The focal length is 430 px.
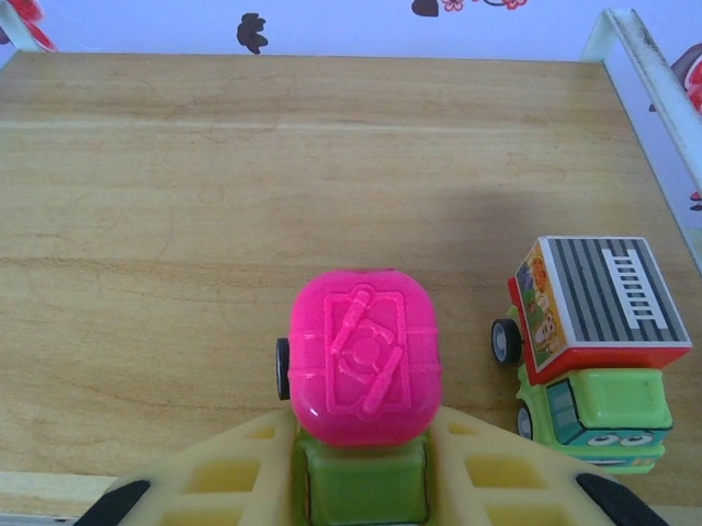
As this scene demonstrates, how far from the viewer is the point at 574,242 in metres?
0.101

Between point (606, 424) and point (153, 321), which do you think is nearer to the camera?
point (606, 424)

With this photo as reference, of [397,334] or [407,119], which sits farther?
[407,119]

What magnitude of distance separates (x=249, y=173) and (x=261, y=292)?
2.12 inches

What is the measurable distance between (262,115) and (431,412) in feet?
0.516

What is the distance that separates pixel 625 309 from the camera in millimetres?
91

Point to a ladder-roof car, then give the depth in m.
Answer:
(592, 351), 0.087 m

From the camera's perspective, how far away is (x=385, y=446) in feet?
0.220

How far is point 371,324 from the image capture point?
0.066 metres

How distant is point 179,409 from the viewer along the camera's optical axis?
0.116 meters

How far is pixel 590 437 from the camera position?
0.293ft

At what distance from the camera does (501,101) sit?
0.617 ft

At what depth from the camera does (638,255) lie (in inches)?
3.89

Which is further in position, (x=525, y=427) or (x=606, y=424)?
(x=525, y=427)

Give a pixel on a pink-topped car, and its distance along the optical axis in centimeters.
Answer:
(362,362), 6.4 centimeters

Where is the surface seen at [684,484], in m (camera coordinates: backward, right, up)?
(-0.105, 0.082, -0.055)

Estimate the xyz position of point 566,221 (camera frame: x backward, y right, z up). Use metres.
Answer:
(-0.151, 0.075, 0.015)

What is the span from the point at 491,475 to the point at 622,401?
3.8 centimetres
